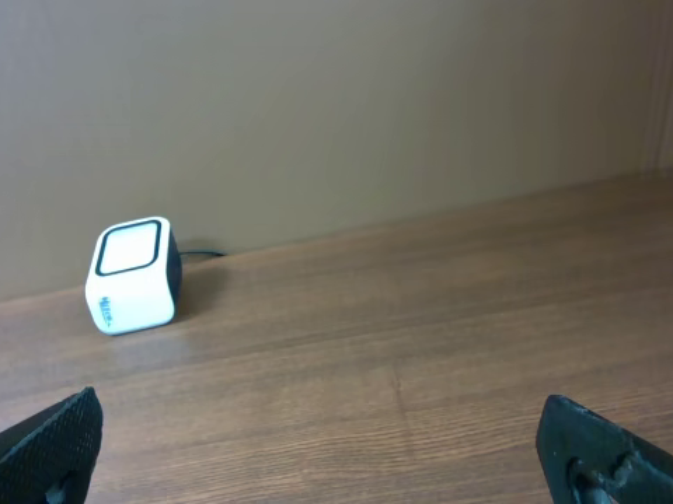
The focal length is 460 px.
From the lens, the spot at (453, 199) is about 0.64 m away.
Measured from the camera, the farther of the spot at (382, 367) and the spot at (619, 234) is the spot at (619, 234).
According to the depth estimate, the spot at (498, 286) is 0.46 m from the camera.
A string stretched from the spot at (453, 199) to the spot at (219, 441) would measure 0.45 m.
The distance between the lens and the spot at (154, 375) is 0.42 m.
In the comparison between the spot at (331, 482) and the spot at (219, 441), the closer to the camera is the spot at (331, 482).
